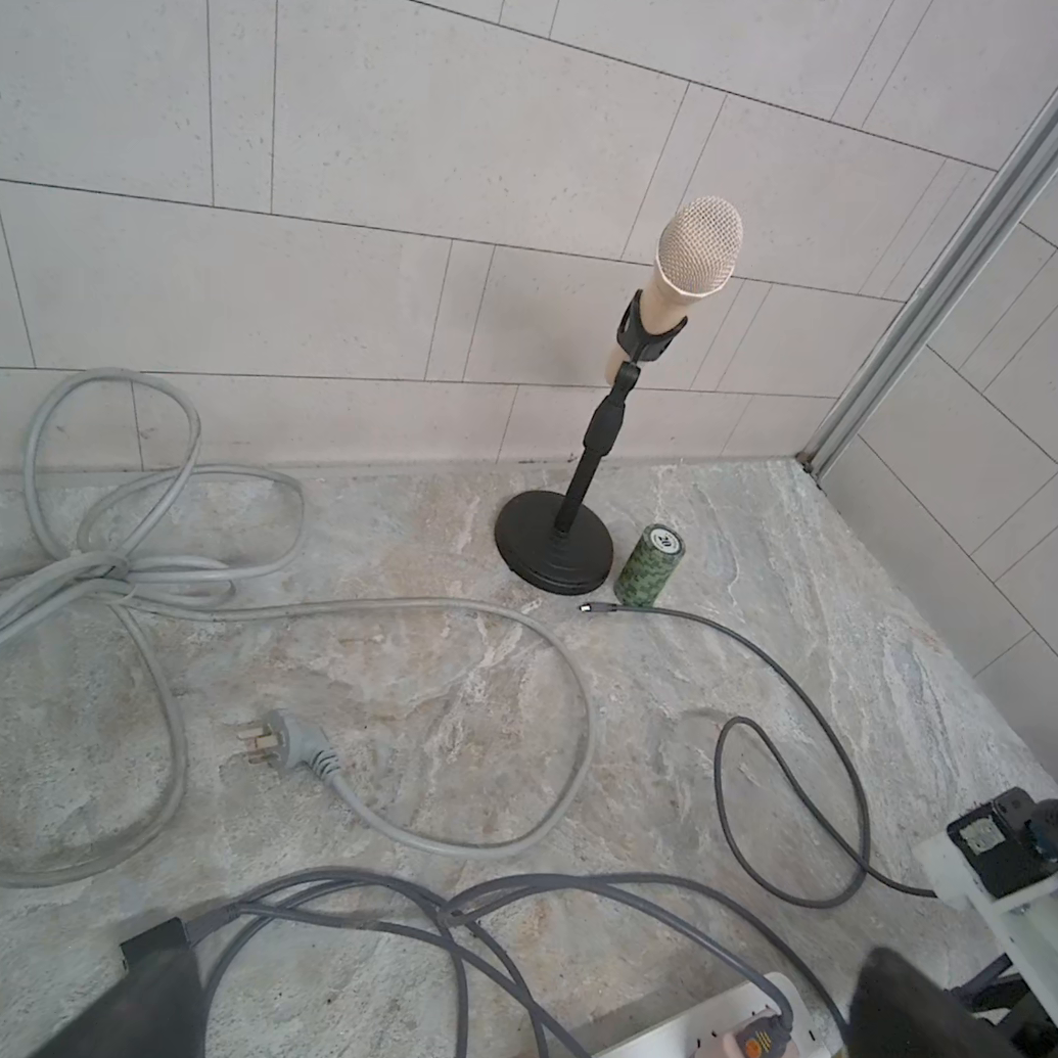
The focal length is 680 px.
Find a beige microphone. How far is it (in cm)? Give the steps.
Pixel: (697, 254)
Edges: (671, 328), (715, 198)
Size in the image = √((715 − 671)² + (328 − 198)²) = 137 px
Real size ≈ 8.5 cm
Depth = focal length × real size ÷ size in the image = 680 × 8.5 ÷ 137 = 42.2 cm
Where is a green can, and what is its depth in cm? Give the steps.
Pixel: (656, 551)
Edges: (626, 604), (672, 528)
Size in the image = √((672 − 626)² + (604 − 528)²) = 89 px
Real size ≈ 7.5 cm
Depth = focal length × real size ÷ size in the image = 680 × 7.5 ÷ 89 = 57.3 cm
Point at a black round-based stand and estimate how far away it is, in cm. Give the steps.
Pixel: (554, 560)
Edges: (499, 515), (609, 572)
Size in the image = √((609 − 499)² + (572 − 515)²) = 124 px
Real size ≈ 10.9 cm
Depth = focal length × real size ÷ size in the image = 680 × 10.9 ÷ 124 = 59.8 cm
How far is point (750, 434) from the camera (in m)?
0.821
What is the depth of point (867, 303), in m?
0.731
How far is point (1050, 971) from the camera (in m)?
0.278
